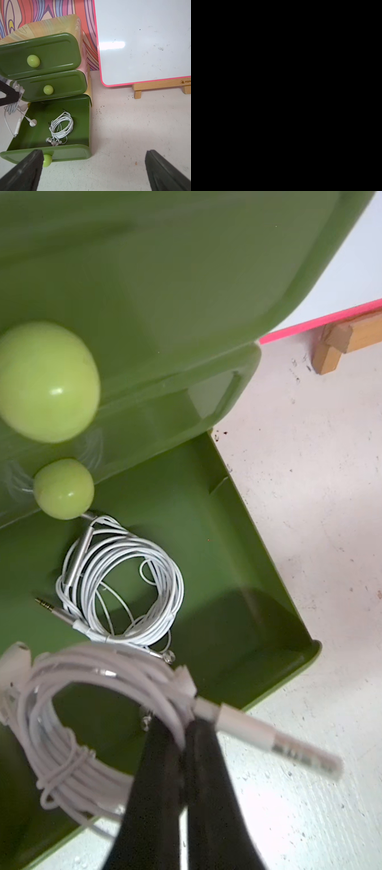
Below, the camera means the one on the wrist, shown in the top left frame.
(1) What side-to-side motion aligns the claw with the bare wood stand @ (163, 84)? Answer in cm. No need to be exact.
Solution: Right 21 cm.
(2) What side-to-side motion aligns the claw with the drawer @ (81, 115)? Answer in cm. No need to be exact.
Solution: Left 5 cm.
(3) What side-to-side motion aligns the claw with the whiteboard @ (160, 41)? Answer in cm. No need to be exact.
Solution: Right 19 cm.
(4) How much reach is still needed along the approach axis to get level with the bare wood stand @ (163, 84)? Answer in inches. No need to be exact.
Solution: ~10 in.
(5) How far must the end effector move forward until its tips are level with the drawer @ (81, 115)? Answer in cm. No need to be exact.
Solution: ~22 cm.
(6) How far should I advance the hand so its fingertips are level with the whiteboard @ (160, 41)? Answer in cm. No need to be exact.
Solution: ~28 cm.
